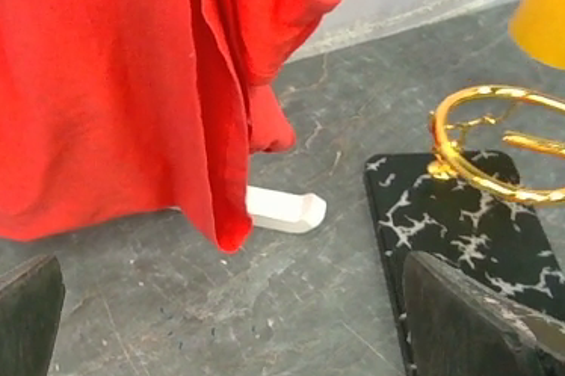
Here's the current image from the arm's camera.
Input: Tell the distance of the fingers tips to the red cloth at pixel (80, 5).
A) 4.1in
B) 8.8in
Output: B) 8.8in
